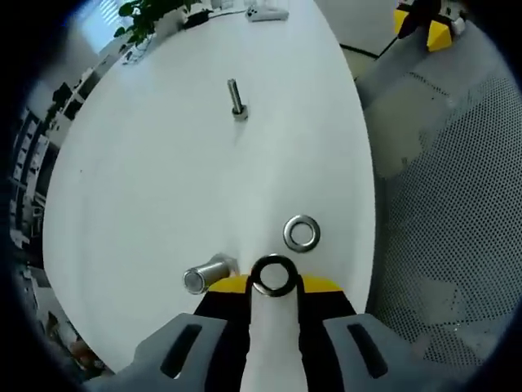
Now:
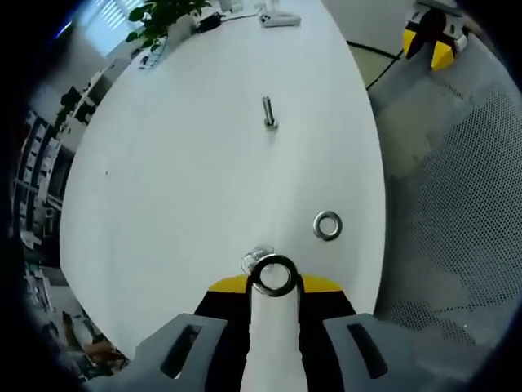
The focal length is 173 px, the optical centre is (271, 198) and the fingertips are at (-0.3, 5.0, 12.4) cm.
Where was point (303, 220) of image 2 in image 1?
[274, 227]
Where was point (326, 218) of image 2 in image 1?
[301, 224]
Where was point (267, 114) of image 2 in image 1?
[234, 101]
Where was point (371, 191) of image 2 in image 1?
[357, 191]
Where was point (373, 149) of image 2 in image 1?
[361, 144]
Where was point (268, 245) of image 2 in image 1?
[228, 255]
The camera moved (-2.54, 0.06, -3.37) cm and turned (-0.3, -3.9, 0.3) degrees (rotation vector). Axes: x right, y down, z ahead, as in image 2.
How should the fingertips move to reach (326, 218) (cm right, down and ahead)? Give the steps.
Match in image 1: (301, 224)
Lens distortion: too large to triangulate
Depth by eye ≈ 20.6 cm
Right of the camera ≈ 6.9 cm
Down from the camera ≈ 2.4 cm
Offset = (right, down, depth) - fingertips = (6.9, 2.4, 20.6) - (-0.3, 5.0, 12.4) = (7.2, -2.6, 8.2) cm
Would closing now pinch that exact spot? no
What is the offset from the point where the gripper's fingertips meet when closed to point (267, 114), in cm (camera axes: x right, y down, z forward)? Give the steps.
Match in image 1: (234, 101)
Lens distortion: too large to triangulate
Depth by eye ≈ 21.5 cm
Right of the camera ≈ -0.5 cm
Down from the camera ≈ -11.4 cm
Offset = (right, down, depth) - fingertips = (-0.5, -11.4, 21.5) - (-0.3, 5.0, 12.4) = (-0.2, -16.4, 9.1) cm
Would closing now pinch that exact spot? no
